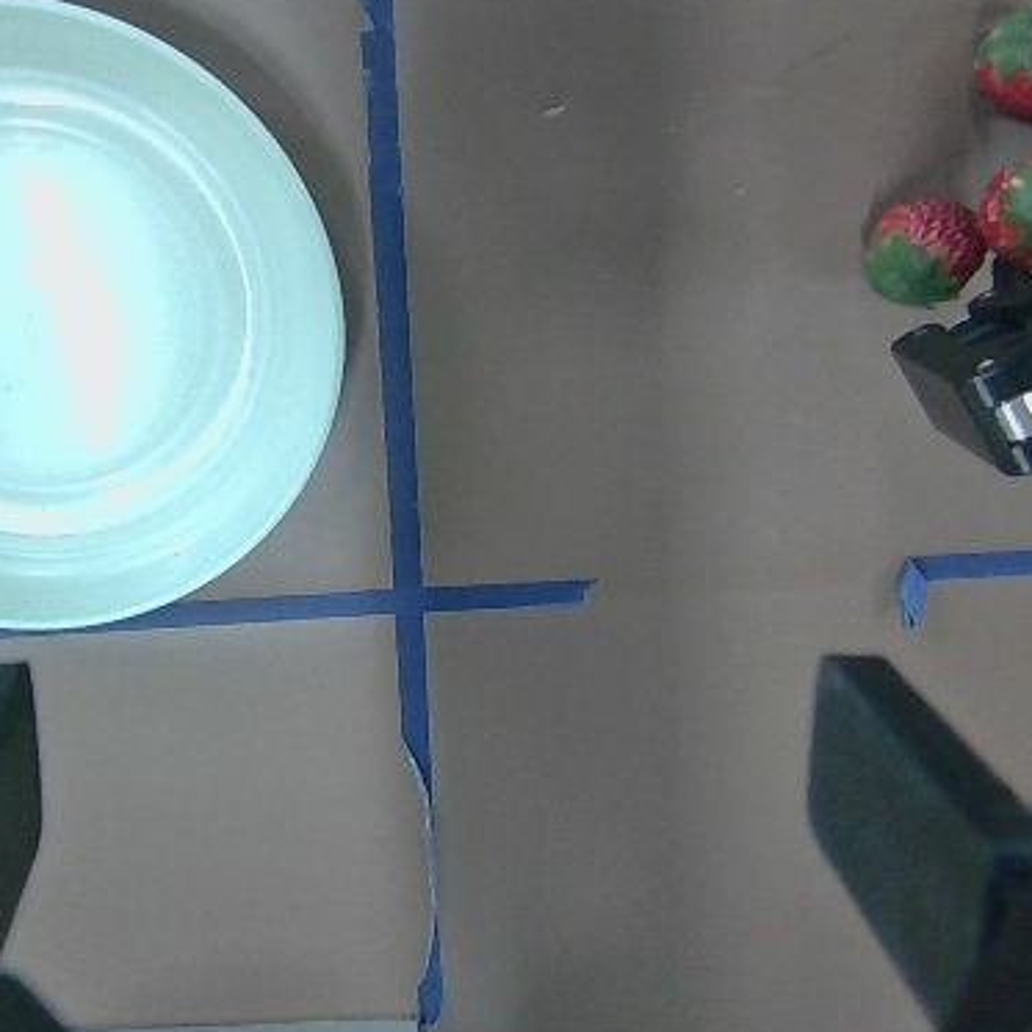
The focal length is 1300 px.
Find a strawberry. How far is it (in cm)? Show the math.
Pixel: (925, 253)
Edges: (924, 197), (924, 302)
Span in the image = 302 - 197 = 105 px
Physical span ≈ 3.0 cm
Depth = focal length * physical span / span in the image = 1300 * 3.0 / 105 = 37.1 cm
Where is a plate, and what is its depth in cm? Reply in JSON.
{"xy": [9, 308], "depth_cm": 39.8}
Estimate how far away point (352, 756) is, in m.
0.47
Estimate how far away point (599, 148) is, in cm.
38.5
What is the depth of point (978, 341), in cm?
32.0
